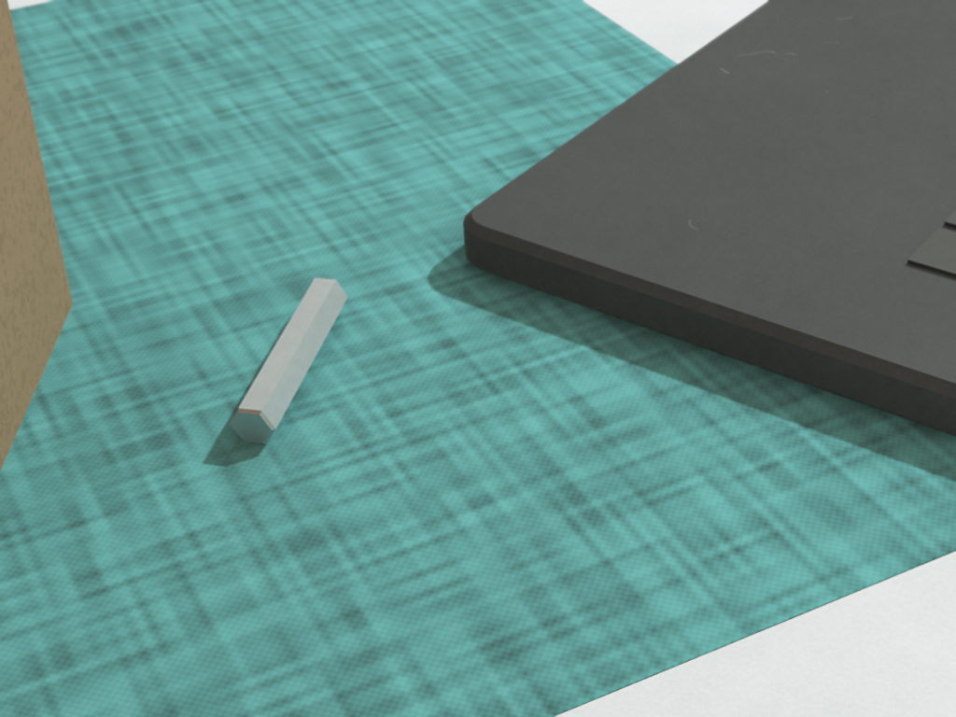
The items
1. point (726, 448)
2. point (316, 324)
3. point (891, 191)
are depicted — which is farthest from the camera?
point (891, 191)

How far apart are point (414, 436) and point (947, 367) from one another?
0.341ft

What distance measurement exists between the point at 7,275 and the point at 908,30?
25.2 centimetres

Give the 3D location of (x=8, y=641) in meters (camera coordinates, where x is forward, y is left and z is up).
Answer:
(0.282, 0.080, -0.049)

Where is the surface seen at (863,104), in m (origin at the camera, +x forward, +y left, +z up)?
(0.411, -0.096, 0.063)

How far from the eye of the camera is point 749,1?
498mm

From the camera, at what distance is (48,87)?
1.534 feet

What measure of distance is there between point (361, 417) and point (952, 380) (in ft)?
0.38

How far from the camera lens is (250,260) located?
384 millimetres

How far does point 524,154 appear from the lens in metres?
0.42

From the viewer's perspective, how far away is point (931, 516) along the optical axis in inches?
11.78

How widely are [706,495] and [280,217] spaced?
0.14 meters

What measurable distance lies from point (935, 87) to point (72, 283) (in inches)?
8.61

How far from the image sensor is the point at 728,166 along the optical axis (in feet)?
1.27

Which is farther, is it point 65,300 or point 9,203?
point 65,300

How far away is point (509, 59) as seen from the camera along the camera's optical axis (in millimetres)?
470

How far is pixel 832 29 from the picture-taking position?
0.45m

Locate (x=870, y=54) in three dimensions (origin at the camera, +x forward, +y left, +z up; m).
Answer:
(0.435, -0.104, 0.080)

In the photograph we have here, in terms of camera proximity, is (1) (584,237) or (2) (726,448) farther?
(1) (584,237)

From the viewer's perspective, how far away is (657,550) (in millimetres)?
295

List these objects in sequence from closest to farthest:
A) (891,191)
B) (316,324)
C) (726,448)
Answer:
(726,448) → (316,324) → (891,191)

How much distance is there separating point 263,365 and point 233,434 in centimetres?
1.6

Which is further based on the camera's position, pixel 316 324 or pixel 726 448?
pixel 316 324
